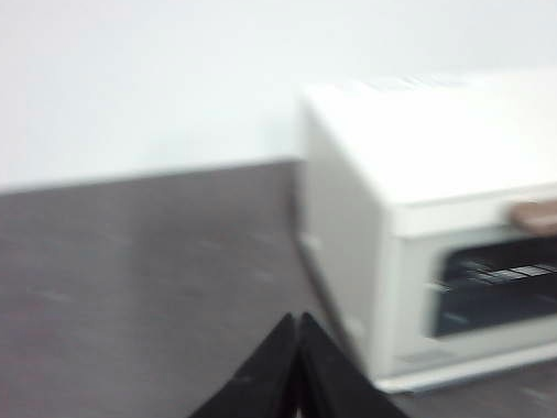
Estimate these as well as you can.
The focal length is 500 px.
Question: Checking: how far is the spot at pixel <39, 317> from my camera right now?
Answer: 0.510 m.

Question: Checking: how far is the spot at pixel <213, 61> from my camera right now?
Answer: 0.691 m.

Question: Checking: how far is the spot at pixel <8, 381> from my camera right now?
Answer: 0.446 m.

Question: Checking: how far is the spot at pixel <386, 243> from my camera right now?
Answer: 0.322 m.

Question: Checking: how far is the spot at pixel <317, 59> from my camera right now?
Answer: 0.720 m.

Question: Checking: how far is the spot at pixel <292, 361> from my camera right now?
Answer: 0.102 m.

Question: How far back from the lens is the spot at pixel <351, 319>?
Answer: 0.423 m.

